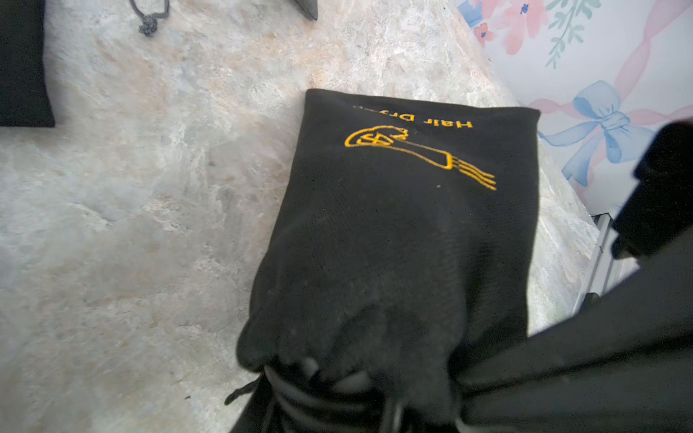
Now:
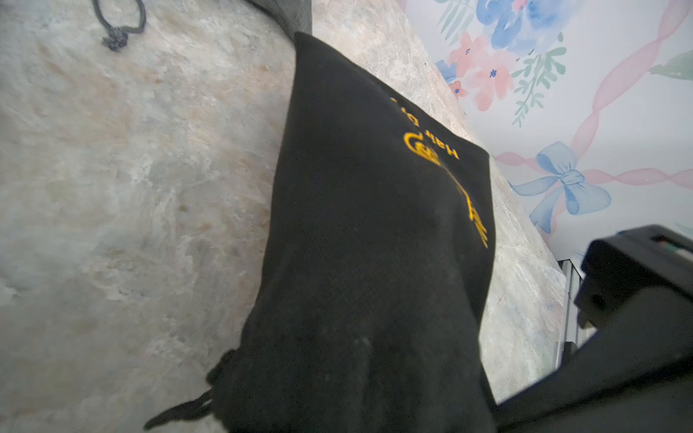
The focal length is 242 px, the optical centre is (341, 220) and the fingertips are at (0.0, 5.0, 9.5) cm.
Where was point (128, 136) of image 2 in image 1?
[166, 107]
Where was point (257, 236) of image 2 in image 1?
[272, 186]
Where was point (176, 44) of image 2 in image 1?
[195, 22]
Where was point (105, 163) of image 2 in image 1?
[152, 130]
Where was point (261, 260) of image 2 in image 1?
[276, 205]
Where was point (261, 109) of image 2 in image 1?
[271, 75]
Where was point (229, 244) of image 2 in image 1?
[249, 192]
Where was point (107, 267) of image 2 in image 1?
[162, 207]
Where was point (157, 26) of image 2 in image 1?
[178, 8]
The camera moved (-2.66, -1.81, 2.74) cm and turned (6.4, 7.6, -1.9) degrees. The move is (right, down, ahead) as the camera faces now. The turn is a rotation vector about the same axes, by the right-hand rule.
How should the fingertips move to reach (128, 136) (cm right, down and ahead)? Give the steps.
Match in image 1: (166, 107)
Lens distortion: small, but non-square pixels can throw off triangulation
Estimated depth: about 15.3 cm
Right of the camera: about -13.5 cm
Down from the camera: about -5.0 cm
From the fingertips = (right, down, depth) - fingertips = (-13.5, -5.0, 15.3) - (0.0, 5.0, 9.5) = (-13.5, -10.0, 5.8) cm
Between the fingers? no
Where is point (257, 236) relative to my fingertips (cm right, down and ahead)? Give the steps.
Match in image 1: (272, 186)
Lens distortion: small, but non-square pixels can throw off triangulation
Estimated depth: about 17.5 cm
Right of the camera = (x - centre x) * depth / focal length = (257 - 341) * 17.5 / 242 = -6.1 cm
Down from the camera = (y - centre y) * depth / focal length = (236 - 220) * 17.5 / 242 = 1.2 cm
From the fingertips = (right, down, depth) - fingertips = (-6.1, 1.2, 17.5) - (0.0, 5.0, 9.5) = (-6.1, -3.8, 8.0) cm
Between the fingers? no
